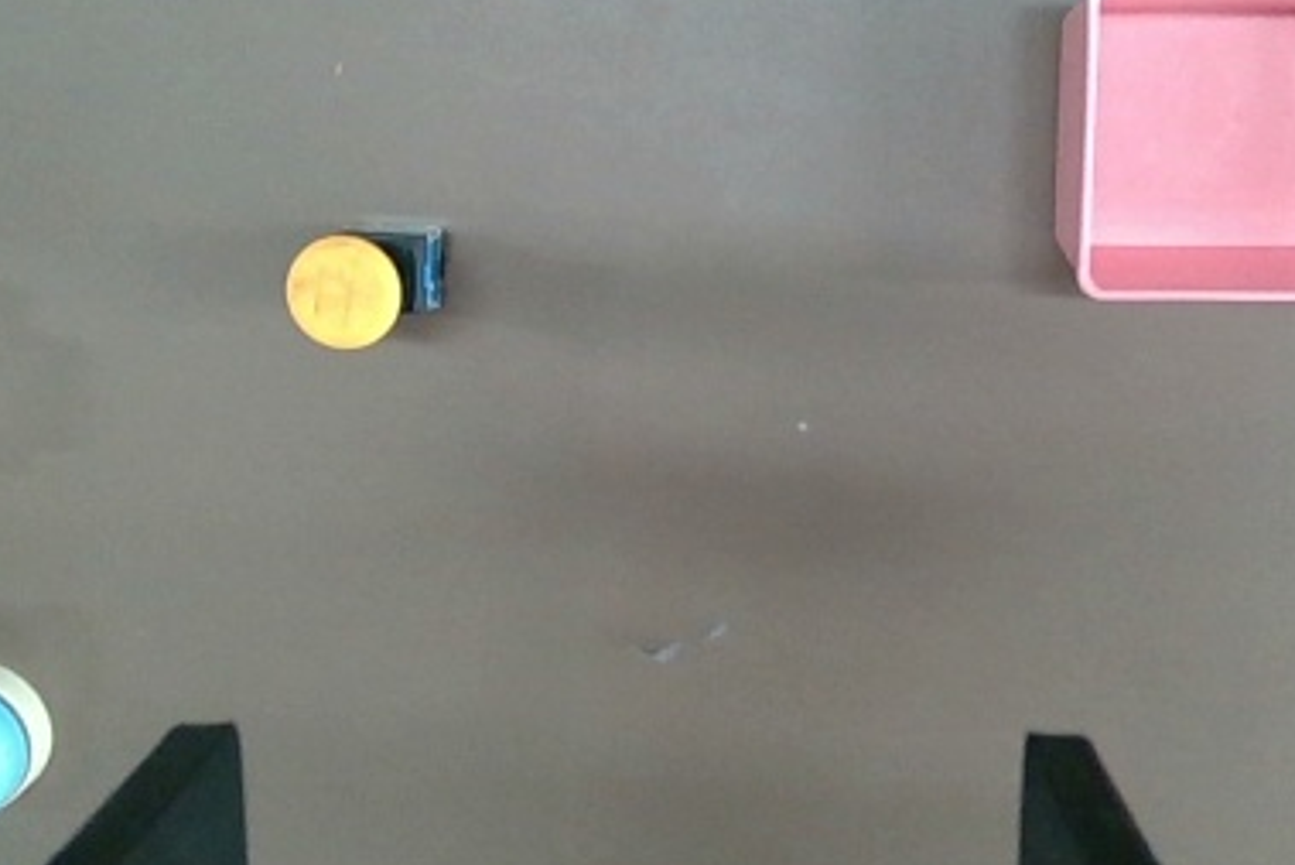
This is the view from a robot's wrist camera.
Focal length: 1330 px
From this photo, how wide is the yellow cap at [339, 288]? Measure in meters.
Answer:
0.039 m.
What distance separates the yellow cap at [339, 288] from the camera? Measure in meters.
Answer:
0.447 m.
